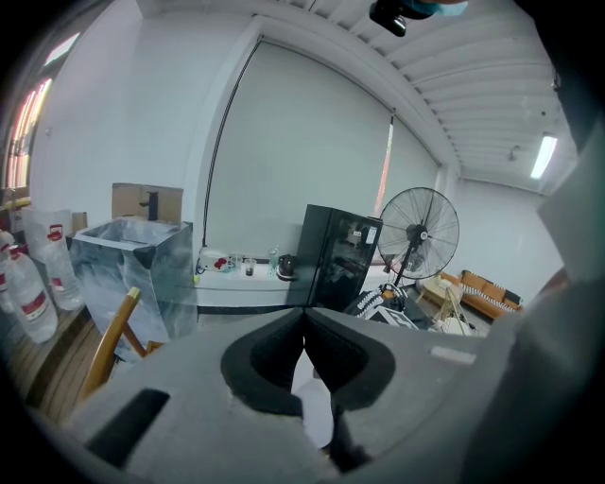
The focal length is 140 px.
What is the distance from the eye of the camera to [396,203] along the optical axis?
3.827ft

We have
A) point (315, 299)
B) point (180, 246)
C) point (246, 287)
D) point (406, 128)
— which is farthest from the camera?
point (406, 128)

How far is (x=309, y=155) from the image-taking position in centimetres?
116.9

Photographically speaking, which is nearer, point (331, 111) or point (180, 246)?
point (180, 246)

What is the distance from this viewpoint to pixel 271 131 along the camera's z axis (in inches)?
39.17

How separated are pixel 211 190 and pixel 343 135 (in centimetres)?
132.1

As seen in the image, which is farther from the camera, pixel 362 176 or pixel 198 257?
pixel 362 176

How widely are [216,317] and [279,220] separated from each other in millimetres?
1015

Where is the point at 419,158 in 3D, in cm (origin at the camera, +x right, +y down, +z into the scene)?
(192.1, -132.6, 178.8)

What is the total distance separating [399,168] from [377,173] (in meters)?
0.497

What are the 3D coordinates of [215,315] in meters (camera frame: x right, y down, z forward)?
(-0.759, 0.667, 1.036)

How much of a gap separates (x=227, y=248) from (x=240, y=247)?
0.114m

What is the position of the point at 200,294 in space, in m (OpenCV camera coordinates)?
(-0.812, 0.448, 0.955)

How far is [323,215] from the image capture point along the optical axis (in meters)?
0.799

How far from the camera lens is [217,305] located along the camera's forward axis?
3.403 ft

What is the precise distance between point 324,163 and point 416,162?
1.786 m

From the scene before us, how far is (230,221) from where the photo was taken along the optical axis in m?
1.090

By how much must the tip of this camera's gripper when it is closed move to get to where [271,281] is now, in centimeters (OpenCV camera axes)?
(-27.0, 30.8, 105.0)

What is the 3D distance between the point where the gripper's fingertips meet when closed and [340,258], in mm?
727

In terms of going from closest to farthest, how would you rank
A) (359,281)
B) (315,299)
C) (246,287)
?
(315,299), (359,281), (246,287)

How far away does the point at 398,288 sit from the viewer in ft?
2.481

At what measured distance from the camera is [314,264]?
0.835m

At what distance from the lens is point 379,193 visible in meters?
1.609

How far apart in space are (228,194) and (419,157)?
2.805 metres

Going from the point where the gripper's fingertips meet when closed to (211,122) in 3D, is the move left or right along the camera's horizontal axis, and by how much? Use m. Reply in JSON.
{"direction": "left", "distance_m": 0.586}

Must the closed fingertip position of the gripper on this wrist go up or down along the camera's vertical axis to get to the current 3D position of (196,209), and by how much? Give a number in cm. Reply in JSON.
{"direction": "up", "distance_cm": 24.4}

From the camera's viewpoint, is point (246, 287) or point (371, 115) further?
point (371, 115)
